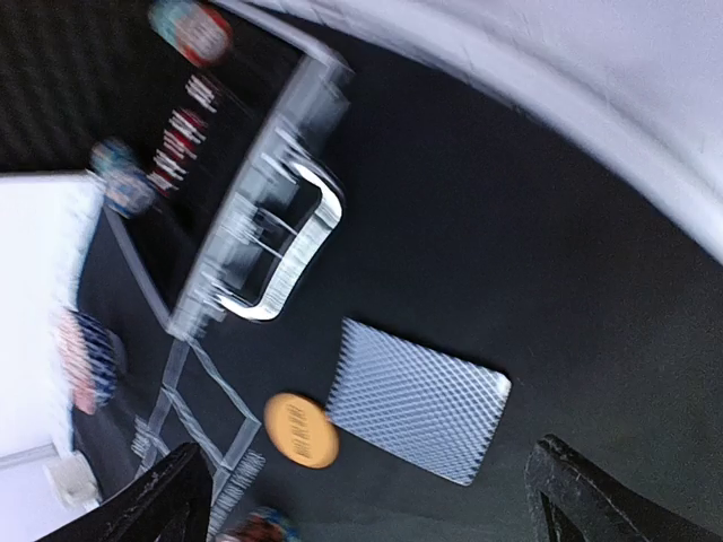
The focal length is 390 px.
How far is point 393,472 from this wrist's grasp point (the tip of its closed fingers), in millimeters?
122

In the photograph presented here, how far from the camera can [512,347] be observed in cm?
16.3

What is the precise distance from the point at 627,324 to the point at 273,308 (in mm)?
187

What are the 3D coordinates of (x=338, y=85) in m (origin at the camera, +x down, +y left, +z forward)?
(-0.094, 0.013, 0.182)

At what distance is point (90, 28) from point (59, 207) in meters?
0.362

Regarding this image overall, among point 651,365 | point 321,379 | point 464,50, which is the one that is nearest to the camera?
point 651,365

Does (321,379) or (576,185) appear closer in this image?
(576,185)

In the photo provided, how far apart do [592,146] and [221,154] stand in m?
0.215

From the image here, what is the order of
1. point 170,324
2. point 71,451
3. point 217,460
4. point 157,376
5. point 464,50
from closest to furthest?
1. point 464,50
2. point 170,324
3. point 217,460
4. point 157,376
5. point 71,451

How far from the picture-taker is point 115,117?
283 mm

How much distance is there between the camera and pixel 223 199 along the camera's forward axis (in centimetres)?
23.6

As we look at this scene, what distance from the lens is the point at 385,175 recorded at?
0.192 m

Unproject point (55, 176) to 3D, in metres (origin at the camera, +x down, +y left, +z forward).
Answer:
(-0.085, 0.282, 0.268)

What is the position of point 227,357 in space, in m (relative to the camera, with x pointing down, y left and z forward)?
(0.064, 0.098, 0.263)

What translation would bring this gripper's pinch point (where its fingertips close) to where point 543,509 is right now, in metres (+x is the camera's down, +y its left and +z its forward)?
(0.011, -0.046, -0.013)

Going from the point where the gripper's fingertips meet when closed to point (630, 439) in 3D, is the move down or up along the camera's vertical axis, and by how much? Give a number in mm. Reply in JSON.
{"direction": "down", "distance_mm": 25}

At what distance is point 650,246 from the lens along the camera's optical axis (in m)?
0.130

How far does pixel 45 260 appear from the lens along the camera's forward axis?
48.4 centimetres

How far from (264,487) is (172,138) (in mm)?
278

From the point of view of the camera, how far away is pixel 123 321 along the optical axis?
0.356 m

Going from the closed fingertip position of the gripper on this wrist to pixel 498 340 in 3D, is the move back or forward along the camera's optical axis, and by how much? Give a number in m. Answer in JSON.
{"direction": "forward", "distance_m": 0.073}

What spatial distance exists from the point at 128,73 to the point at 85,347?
26.1 cm

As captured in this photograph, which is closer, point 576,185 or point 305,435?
point 576,185

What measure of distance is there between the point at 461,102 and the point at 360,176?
2.55 inches

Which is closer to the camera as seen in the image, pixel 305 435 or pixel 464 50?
pixel 464 50

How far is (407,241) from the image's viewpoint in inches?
7.38

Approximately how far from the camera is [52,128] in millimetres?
237
